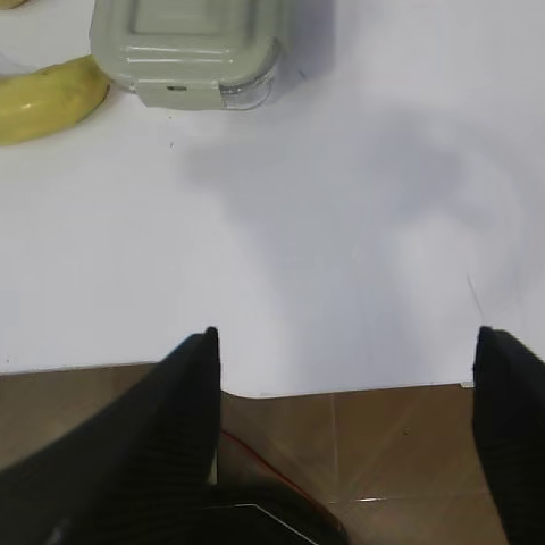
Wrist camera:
closest to fingertips? the lunch box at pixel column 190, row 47 / the banana -> The lunch box.
